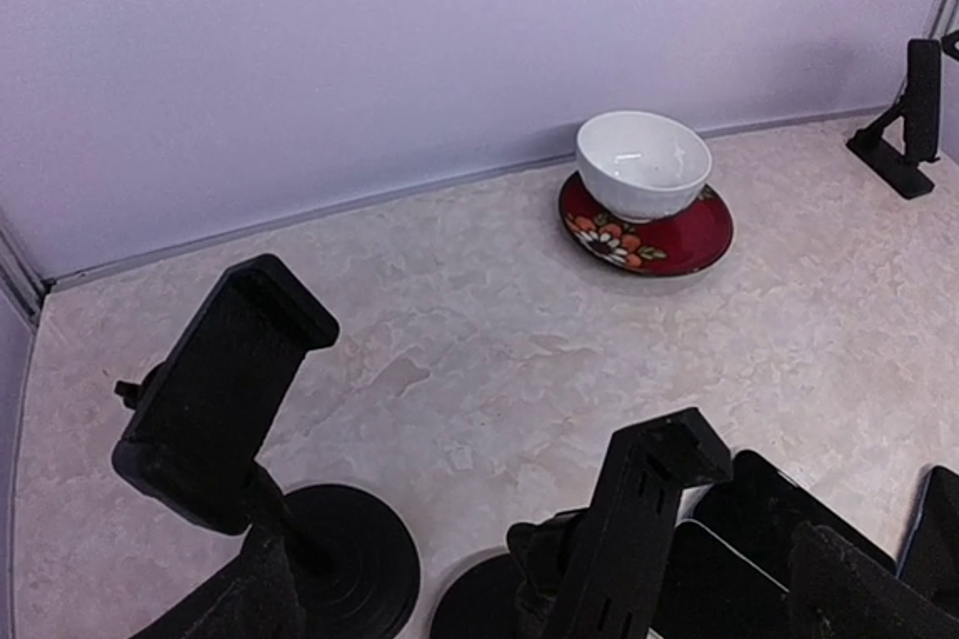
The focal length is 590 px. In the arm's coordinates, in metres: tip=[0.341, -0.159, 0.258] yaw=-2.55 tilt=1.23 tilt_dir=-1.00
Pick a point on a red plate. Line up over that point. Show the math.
Red plate: at (684, 242)
Spot straight below the gripper: (533, 609)
Offset right in the image ≈ 0.146 m
Offset up in the image ≈ 0.349 m
Image right, in the arm's axes = (cos(yaw), sin(yaw)) = (cos(-2.55), sin(-2.55)) = (-0.830, -0.558)
Image up, in the arm's axes = (-sin(yaw), cos(yaw)) = (0.558, -0.830)
Move = offset right × image right + offset up × image up = 0.146 × (-0.830, -0.558) + 0.349 × (0.558, -0.830) = (0.074, -0.371) m
Goal = tip + move = (0.341, -0.159) + (0.074, -0.371) = (0.415, -0.530) m
Distance to move = √(0.074² + (-0.371)²) = 0.378 m
Lined up before moving (within 0.02 m)? 0.378 ≥ 0.02, so no
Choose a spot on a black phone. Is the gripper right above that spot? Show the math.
Black phone: at (946, 546)
Spot straight below the gripper: (533, 609)
Offset right in the image ≈ 0.304 m
Offset up in the image ≈ 0.054 m
Image right, in the arm's axes = (cos(yaw), sin(yaw)) = (cos(-2.55), sin(-2.55)) = (-0.830, -0.558)
Image up, in the arm's axes = (-sin(yaw), cos(yaw)) = (0.558, -0.830)
Move = offset right × image right + offset up × image up = 0.304 × (-0.830, -0.558) + 0.054 × (0.558, -0.830) = (-0.222, -0.214) m
Goal = tip + move = (0.341, -0.159) + (-0.222, -0.214) = (0.119, -0.373) m
Distance to move = √((-0.222)² + (-0.214)²) = 0.308 m
Lined up (within 0.02 m)? 0.308 ≥ 0.02, so no
